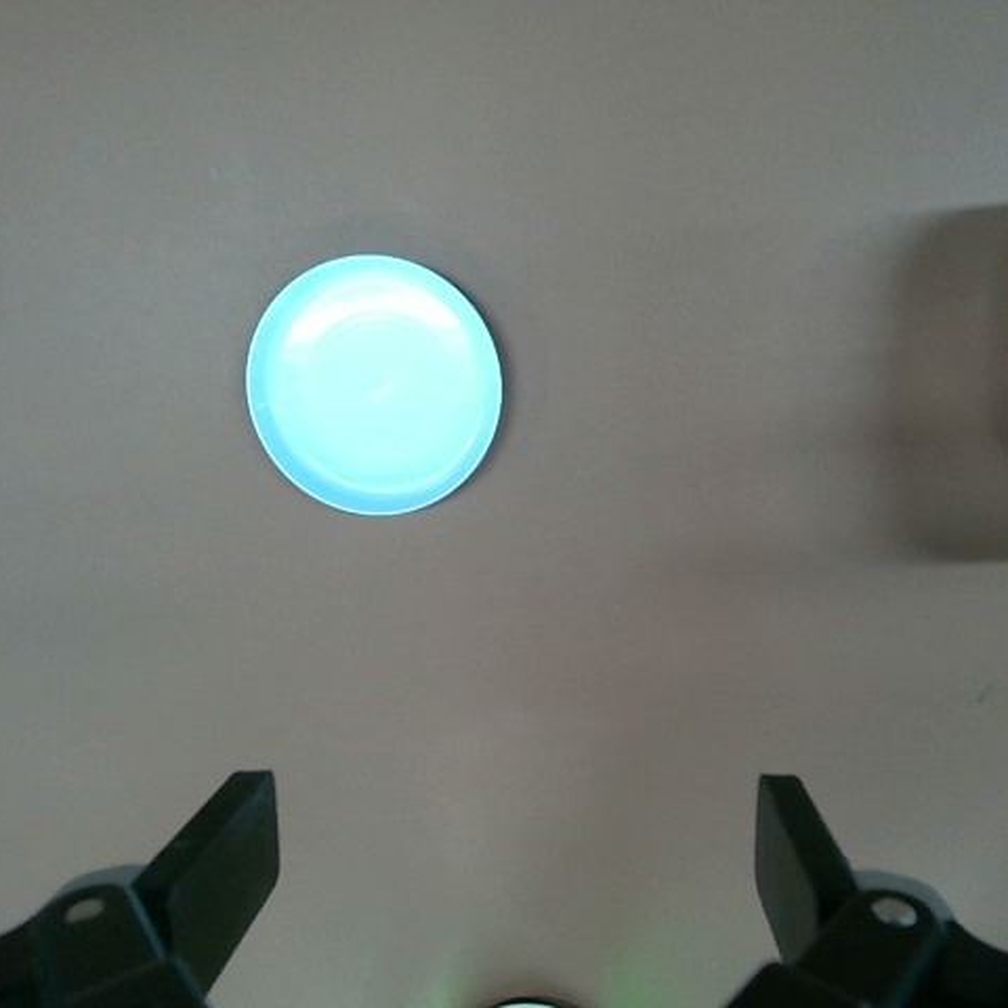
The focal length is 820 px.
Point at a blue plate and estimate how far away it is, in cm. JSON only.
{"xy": [376, 393], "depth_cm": 59.3}
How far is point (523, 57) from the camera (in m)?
0.550
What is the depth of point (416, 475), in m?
0.605
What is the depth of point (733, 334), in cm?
58.4
